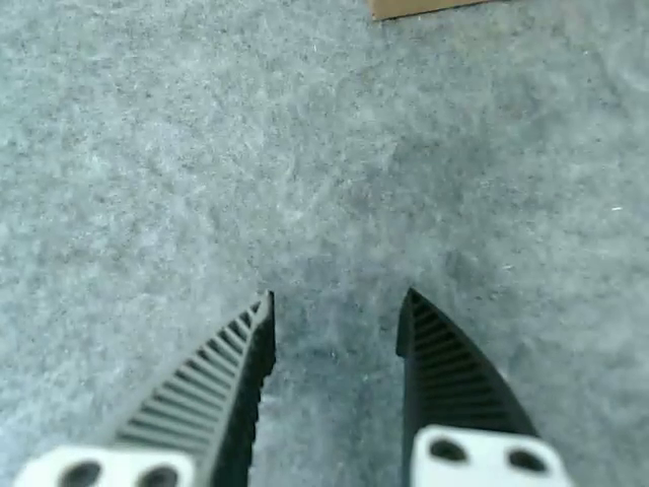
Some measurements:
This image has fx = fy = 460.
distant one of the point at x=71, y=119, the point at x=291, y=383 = point at x=71, y=119
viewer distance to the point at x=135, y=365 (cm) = 15.6
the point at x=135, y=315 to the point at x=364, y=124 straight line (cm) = 10.5
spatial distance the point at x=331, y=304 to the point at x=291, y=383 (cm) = 2.8
